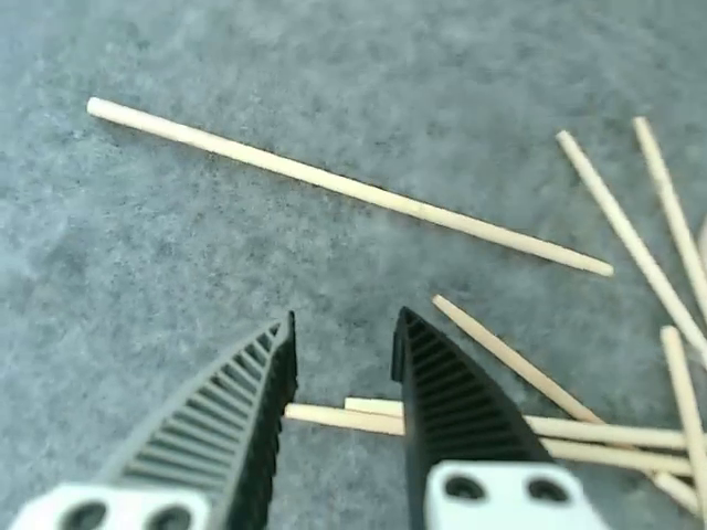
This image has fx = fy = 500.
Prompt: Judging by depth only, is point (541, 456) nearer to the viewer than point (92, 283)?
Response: yes

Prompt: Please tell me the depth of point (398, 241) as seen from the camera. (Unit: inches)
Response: 6.8 inches

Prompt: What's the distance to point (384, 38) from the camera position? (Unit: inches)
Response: 7.0 inches

